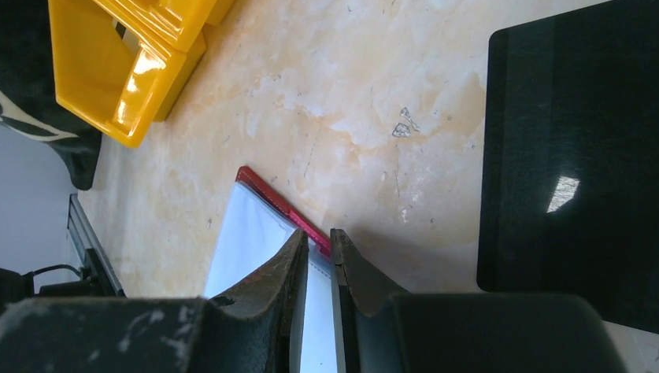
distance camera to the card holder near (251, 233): 19 centimeters
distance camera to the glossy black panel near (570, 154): 10 centimeters
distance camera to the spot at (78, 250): 60 centimeters
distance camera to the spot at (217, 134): 24 centimeters
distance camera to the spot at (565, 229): 10 centimeters
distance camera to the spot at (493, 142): 11 centimeters
